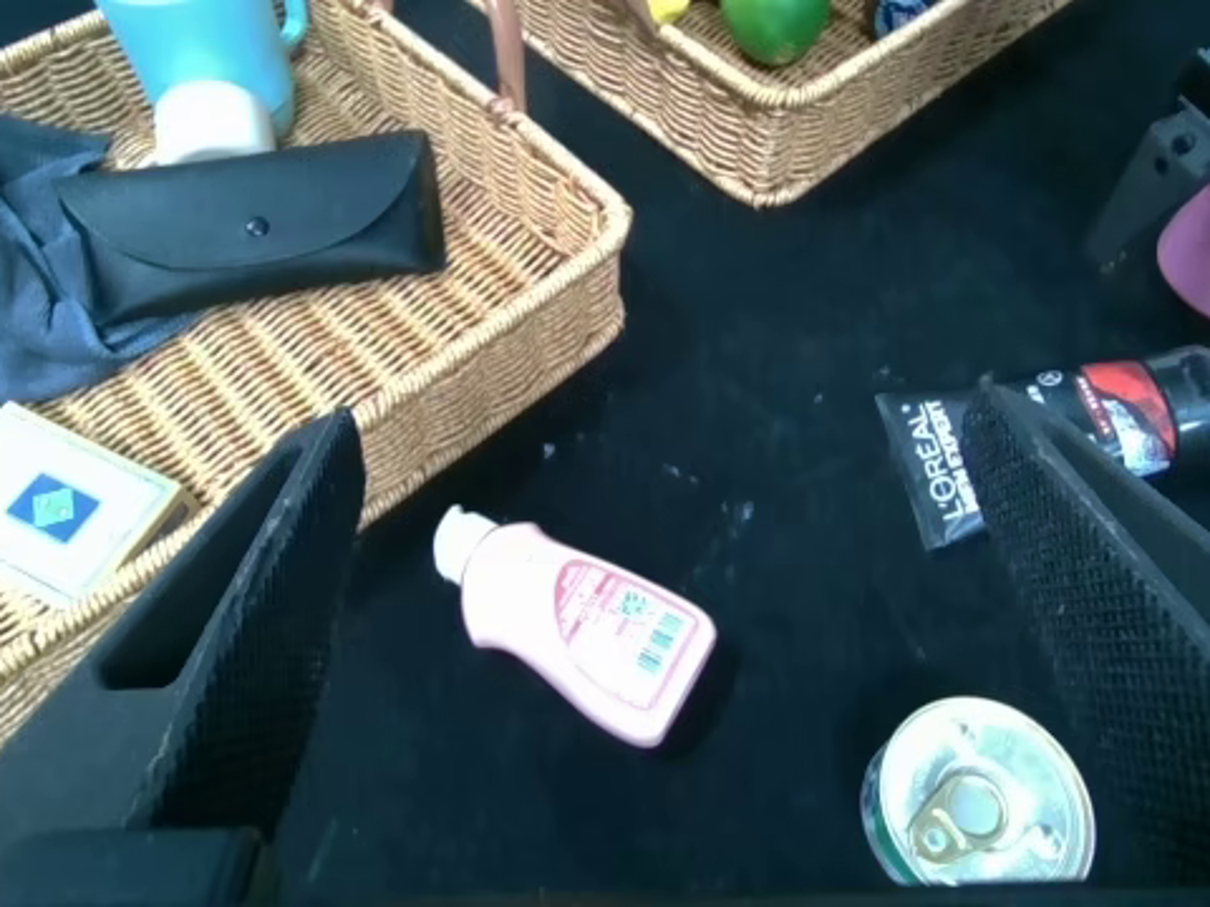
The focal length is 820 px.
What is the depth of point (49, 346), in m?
0.363
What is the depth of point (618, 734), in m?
0.284
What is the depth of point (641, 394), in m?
0.378
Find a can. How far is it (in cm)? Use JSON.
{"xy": [974, 797], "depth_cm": 25.9}
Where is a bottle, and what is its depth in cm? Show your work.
Location: (603, 631)
Edge pixels: (434, 549), (688, 689)
Size in the image = sqrt((688 - 434)^2 + (689 - 549)^2) = 290 px
Actual size: about 11.0 cm
Distance = focal length * actual size / size in the image = 820 * 11.0 / 290 = 31.1 cm
